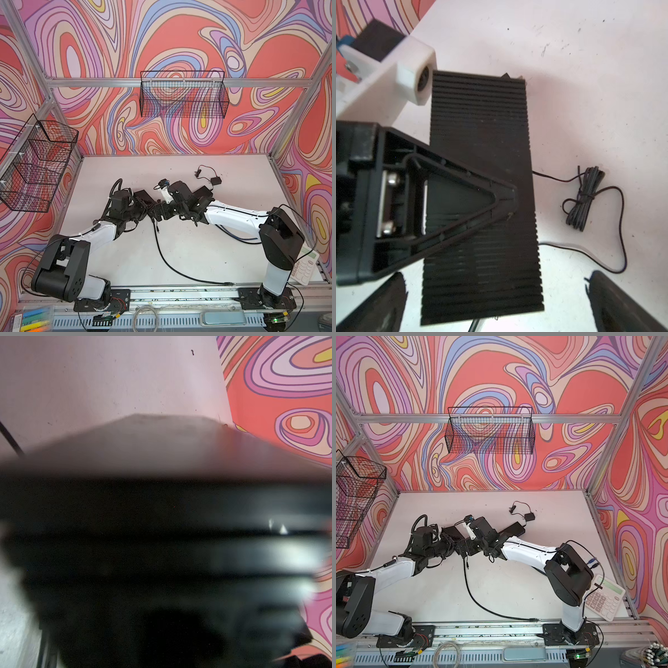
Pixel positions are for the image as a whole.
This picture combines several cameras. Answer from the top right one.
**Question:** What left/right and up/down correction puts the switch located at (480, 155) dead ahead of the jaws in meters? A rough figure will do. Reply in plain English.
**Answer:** 0.01 m to the left and 0.04 m up to line up with the switch located at (480, 155).

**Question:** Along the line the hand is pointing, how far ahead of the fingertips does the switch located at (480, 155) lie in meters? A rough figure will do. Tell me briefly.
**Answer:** Still 0.05 m.

